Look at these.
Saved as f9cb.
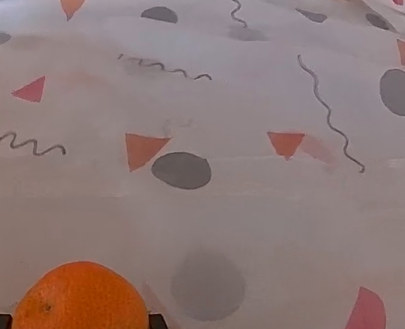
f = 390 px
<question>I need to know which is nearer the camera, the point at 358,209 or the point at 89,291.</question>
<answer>point at 89,291</answer>
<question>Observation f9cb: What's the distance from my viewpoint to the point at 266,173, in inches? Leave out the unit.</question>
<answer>8.0</answer>
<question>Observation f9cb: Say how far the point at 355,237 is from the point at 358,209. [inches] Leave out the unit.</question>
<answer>0.8</answer>
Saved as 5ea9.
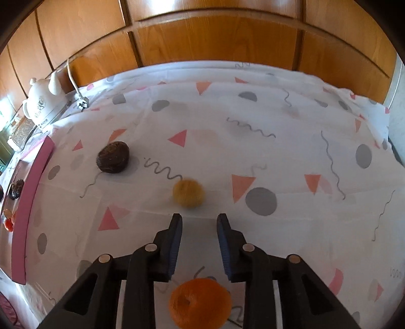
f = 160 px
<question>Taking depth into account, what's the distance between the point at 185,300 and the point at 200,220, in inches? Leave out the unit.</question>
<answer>2.7</answer>
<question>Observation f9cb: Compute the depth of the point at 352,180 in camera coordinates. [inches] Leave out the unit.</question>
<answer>8.2</answer>
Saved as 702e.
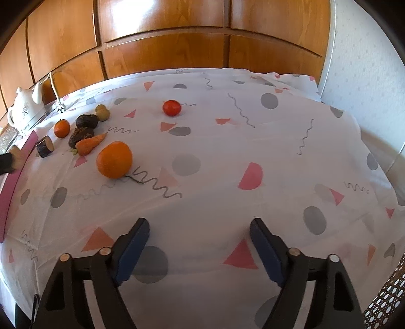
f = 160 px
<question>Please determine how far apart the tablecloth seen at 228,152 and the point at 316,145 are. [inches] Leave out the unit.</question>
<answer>5.9</answer>
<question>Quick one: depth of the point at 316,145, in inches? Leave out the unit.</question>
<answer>7.4</answer>
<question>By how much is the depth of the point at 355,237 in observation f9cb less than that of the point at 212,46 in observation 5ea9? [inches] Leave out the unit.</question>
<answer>2.9</answer>
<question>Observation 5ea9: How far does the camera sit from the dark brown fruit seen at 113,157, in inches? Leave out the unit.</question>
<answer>6.1</answer>
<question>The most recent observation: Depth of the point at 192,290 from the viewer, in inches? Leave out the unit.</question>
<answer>3.4</answer>
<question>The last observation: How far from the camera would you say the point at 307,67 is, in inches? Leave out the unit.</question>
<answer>13.7</answer>
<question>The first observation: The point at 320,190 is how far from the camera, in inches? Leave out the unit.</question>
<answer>7.9</answer>
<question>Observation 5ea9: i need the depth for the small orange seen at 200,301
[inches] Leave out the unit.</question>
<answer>2.7</answer>
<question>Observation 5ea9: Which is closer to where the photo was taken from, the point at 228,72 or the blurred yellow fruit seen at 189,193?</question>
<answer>blurred yellow fruit seen at 189,193</answer>
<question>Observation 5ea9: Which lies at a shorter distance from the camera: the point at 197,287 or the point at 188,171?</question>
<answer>point at 197,287</answer>
